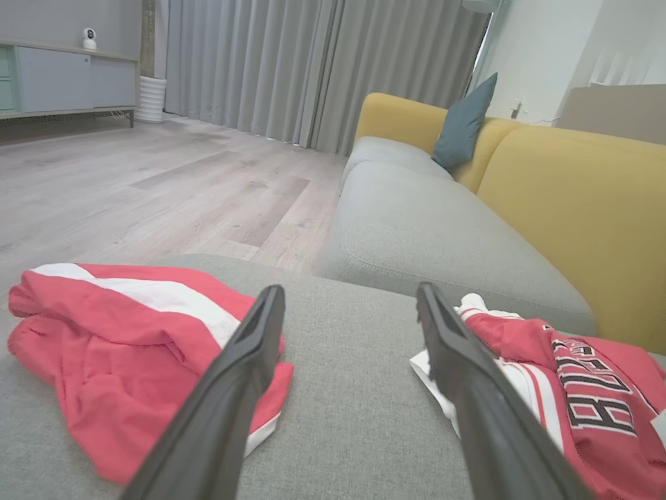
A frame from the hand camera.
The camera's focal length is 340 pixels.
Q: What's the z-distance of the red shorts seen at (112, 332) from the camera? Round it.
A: 1 ft
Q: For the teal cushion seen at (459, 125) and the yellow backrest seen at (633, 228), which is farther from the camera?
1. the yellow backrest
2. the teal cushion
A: 2.
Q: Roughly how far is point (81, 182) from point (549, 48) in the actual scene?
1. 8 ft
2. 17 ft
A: 1.
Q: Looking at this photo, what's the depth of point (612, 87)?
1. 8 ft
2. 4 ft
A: 2.
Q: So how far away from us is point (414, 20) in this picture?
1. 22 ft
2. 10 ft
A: 2.
